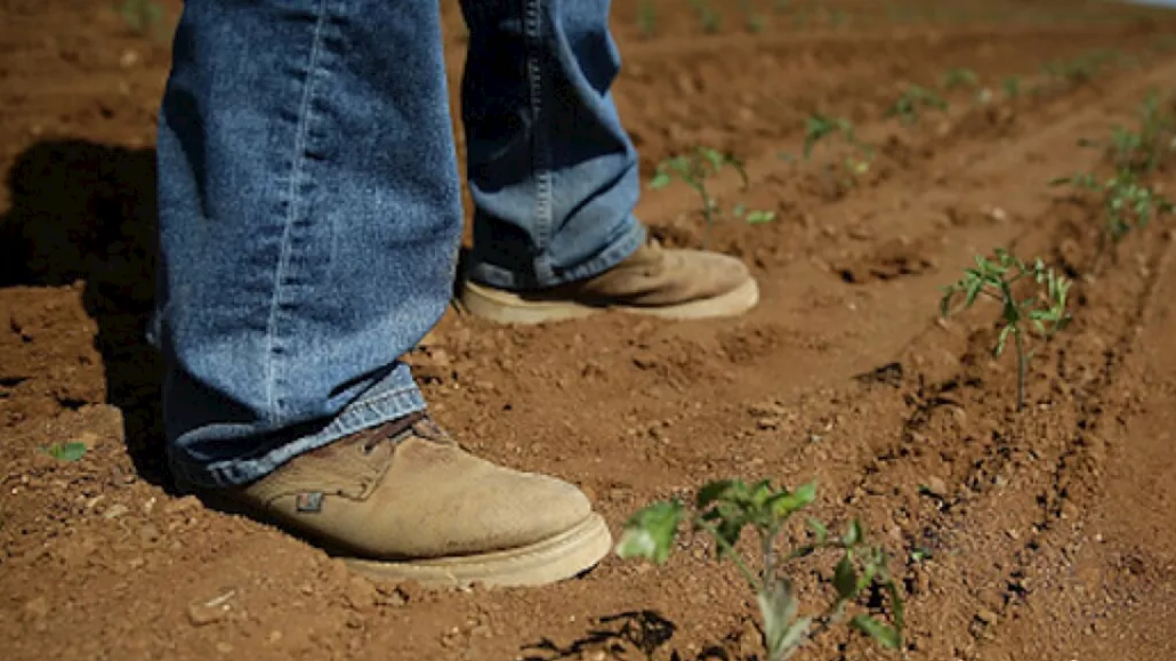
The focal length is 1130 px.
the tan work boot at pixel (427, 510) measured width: 92 mm
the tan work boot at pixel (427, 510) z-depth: 680 mm
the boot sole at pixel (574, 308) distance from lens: 1038 mm
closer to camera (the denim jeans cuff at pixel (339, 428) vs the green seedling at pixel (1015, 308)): The denim jeans cuff
